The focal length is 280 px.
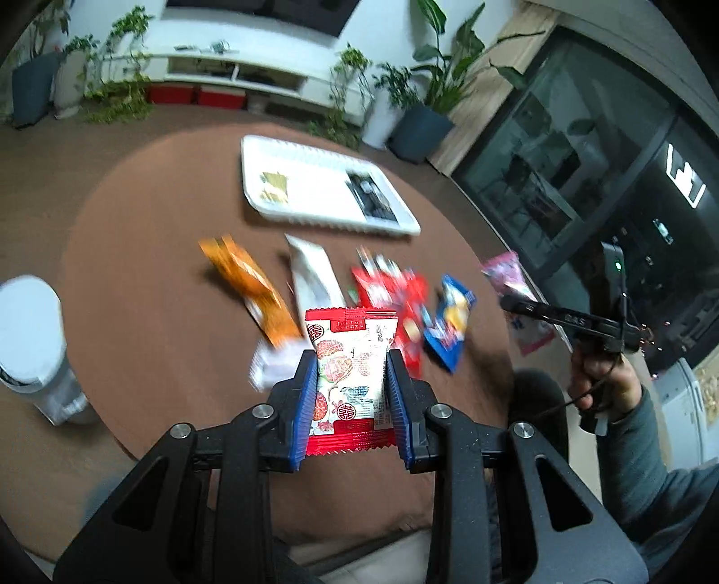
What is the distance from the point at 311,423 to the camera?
0.303 feet

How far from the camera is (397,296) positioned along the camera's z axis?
25.4 cm

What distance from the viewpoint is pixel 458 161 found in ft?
9.090

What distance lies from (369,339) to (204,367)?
0.162 meters

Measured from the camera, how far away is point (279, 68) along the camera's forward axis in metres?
1.478

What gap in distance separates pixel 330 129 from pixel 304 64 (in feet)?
2.132

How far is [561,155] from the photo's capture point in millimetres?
2256

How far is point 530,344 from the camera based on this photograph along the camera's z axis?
0.251 metres

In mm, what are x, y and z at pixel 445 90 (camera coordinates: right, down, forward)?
(874, -1874, 2018)

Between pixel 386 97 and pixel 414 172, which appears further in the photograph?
pixel 414 172

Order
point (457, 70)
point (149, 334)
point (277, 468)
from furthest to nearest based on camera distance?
1. point (457, 70)
2. point (149, 334)
3. point (277, 468)

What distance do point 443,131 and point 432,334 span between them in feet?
8.594

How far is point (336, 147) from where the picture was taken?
63.7 centimetres

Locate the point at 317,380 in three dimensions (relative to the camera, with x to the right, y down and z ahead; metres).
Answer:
(-0.015, 0.038, 0.111)

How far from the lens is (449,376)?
31.9 cm

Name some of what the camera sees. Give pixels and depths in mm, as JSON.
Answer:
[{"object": "small red-and-white snack packet", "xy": [350, 382], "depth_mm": 111}, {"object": "round brown table", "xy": [144, 279], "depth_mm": 220}, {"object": "orange bag", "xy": [247, 283], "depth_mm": 244}, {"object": "white bag", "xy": [315, 274], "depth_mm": 269}, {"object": "yellow packet", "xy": [273, 188], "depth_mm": 377}, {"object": "black packet", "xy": [371, 202], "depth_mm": 473}]

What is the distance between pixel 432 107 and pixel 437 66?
1.426 ft

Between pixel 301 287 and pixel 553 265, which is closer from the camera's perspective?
pixel 301 287
